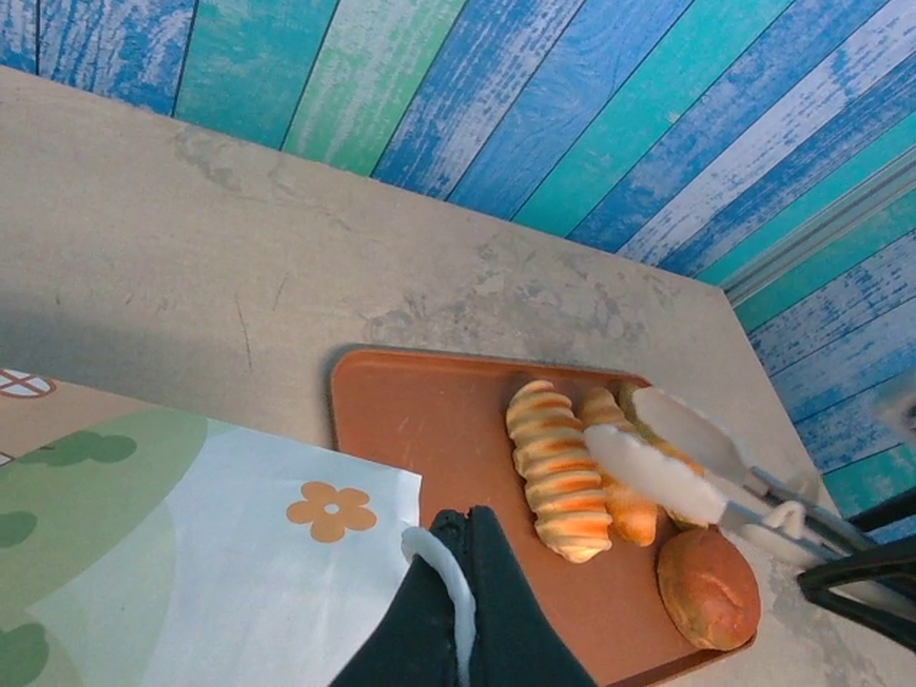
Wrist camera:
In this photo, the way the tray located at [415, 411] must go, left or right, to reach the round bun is right.
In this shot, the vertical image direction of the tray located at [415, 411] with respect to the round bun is up.
